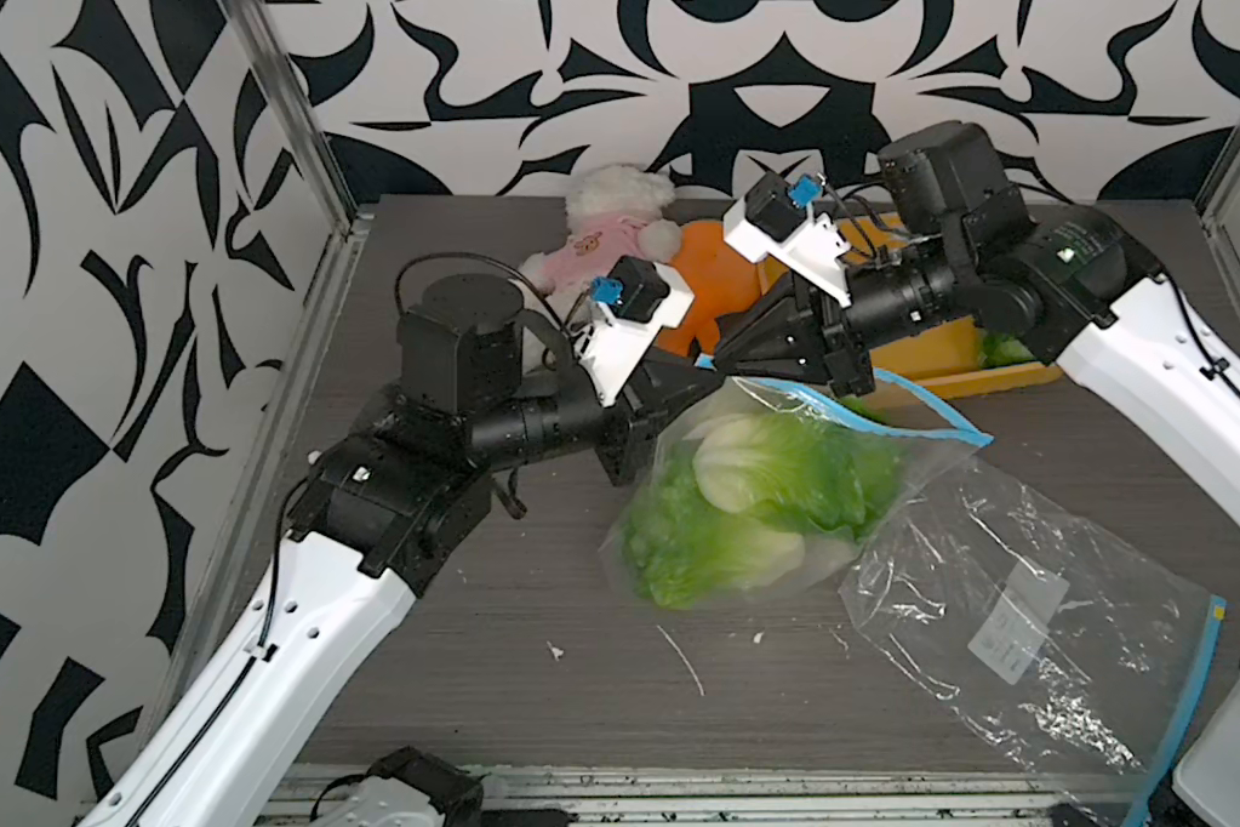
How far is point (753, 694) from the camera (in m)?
0.84
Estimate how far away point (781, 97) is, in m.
1.16
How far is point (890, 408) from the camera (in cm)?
72.3
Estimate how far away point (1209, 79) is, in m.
1.14
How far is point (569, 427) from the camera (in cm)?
57.7
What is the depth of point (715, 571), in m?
0.80
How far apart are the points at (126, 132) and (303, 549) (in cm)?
58.1
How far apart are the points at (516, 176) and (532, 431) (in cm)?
73.6
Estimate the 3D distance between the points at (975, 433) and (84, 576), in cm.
75.6
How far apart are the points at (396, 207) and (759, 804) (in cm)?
86.5
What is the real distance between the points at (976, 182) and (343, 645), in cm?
42.1
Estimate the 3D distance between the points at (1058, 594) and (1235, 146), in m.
0.66
